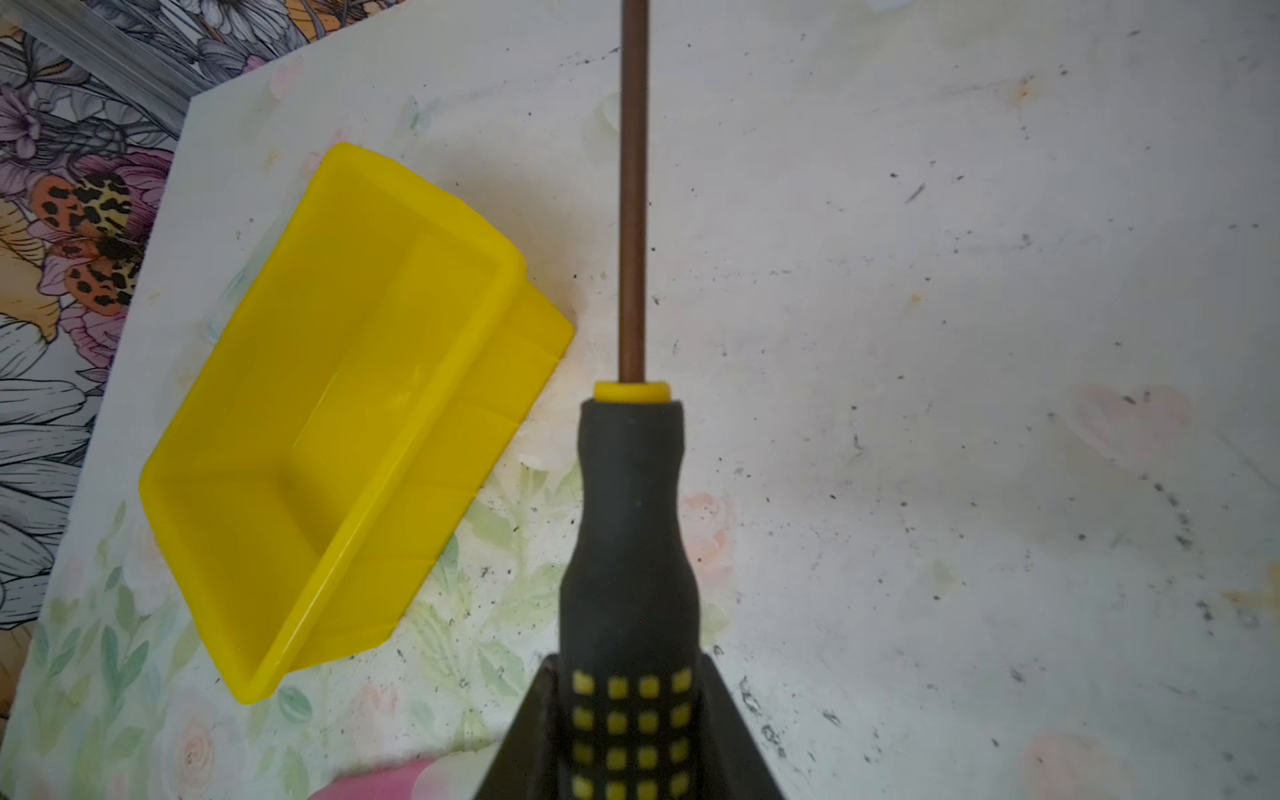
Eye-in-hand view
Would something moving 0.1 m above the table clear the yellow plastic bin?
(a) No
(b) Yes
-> b
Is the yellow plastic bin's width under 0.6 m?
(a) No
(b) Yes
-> b
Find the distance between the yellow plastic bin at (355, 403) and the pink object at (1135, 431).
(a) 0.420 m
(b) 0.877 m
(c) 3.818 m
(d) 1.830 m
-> a
